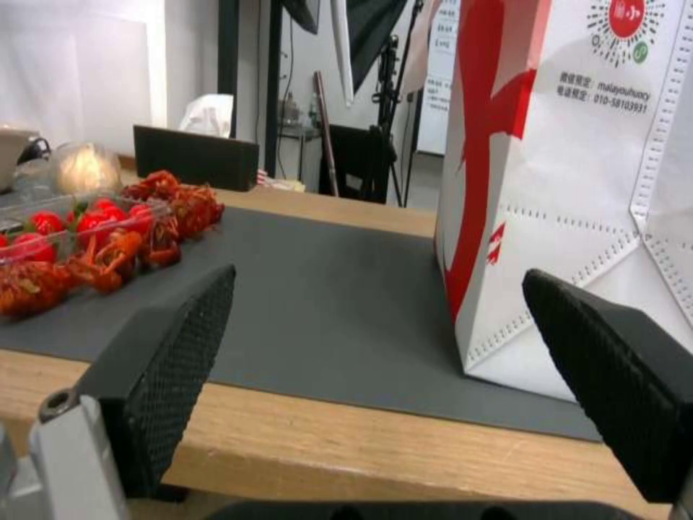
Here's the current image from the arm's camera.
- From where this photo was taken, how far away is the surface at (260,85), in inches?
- about 49.5 inches
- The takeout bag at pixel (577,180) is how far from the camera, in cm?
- about 21.1 centimetres
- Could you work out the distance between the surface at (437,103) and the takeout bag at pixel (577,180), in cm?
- about 246.5 centimetres
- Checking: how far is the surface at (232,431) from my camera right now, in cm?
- about 18.8 centimetres
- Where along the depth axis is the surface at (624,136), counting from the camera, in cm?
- about 20.3 centimetres
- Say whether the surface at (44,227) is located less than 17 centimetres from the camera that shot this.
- nope
